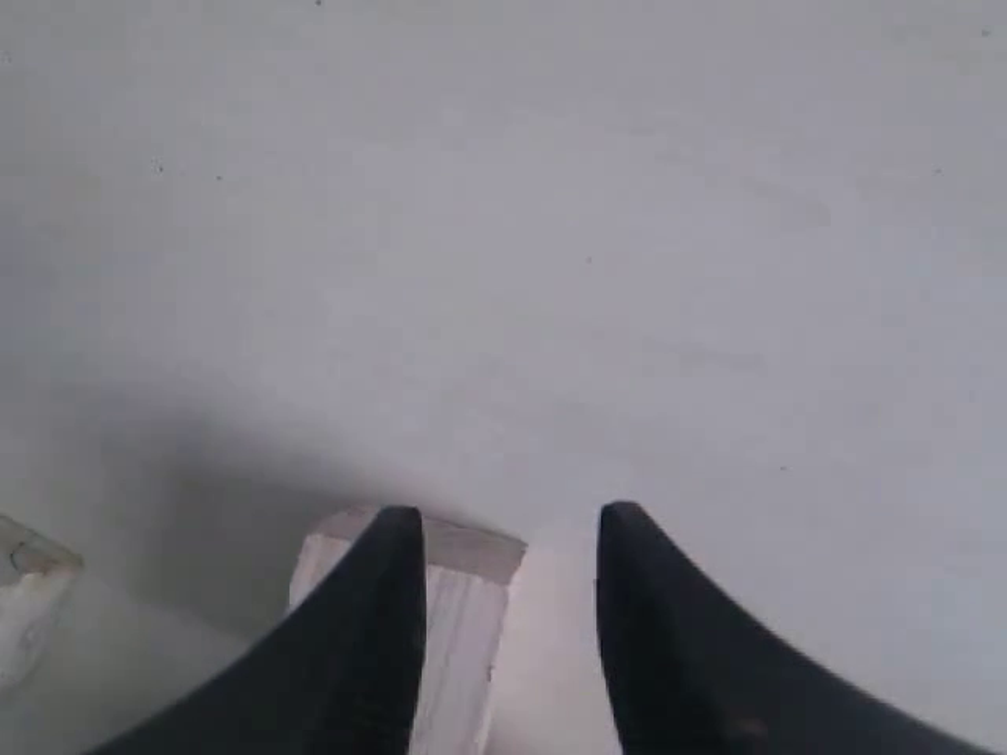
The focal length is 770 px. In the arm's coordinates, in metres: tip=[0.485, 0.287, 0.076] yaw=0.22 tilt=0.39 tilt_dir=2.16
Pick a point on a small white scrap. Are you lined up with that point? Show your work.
Small white scrap: at (474, 565)
Spot straight below the gripper: (552, 466)
Offset right in the image ≈ -0.015 m
Offset up in the image ≈ -0.017 m
Image right, in the arm's axes = (cos(yaw), sin(yaw)) = (cos(0.22), sin(0.22)) = (0.976, 0.218)
Image up, in the arm's axes = (-sin(yaw), cos(yaw)) = (-0.218, 0.976)
Move = offset right × image right + offset up × image up = -0.015 × (0.976, 0.218) + (-0.017) × (-0.218, 0.976) = (-0.011, -0.020) m
Goal = tip + move = (0.485, 0.287) + (-0.011, -0.020) = (0.474, 0.267) m
Distance to move = √((-0.011)² + (-0.020)²) = 0.023 m
Lined up (within 0.02 m)? 0.023 ≥ 0.02, so no
